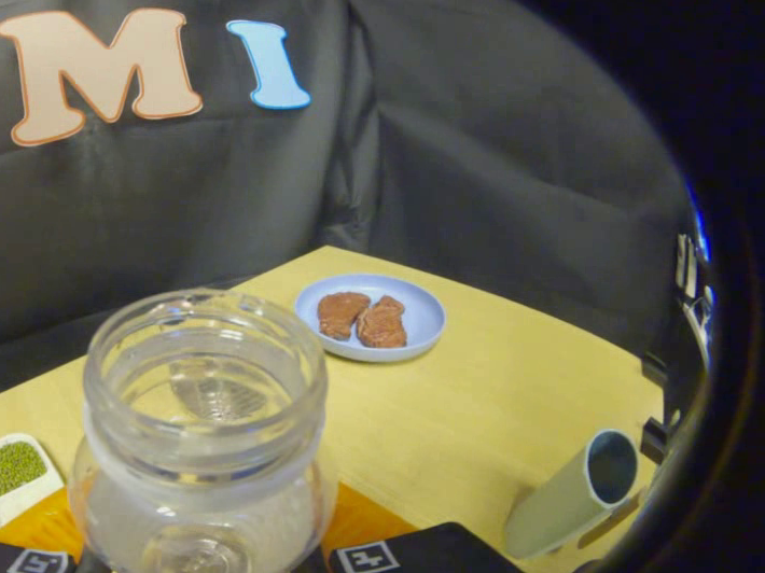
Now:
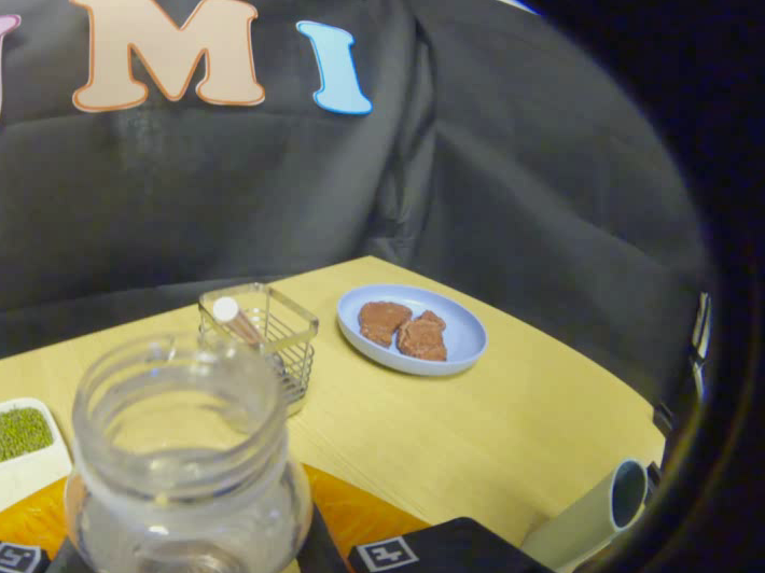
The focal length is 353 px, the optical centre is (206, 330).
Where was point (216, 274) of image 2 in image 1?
[178, 286]
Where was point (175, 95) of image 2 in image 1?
[112, 116]
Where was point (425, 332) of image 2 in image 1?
[383, 318]
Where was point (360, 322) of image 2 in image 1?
[318, 317]
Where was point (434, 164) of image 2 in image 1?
[381, 146]
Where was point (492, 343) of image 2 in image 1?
[453, 319]
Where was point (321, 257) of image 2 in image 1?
[279, 255]
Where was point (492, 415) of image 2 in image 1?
[461, 393]
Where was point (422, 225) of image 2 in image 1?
[376, 208]
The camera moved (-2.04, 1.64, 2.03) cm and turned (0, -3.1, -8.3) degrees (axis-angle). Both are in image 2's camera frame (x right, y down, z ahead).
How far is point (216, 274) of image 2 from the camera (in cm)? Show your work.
Match in image 1: (178, 286)
Lens distortion: too large to triangulate
Depth by eye ≈ 61.7 cm
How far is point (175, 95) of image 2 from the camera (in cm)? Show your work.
Match in image 1: (112, 116)
Lens distortion: too large to triangulate
Depth by eye ≈ 42.6 cm
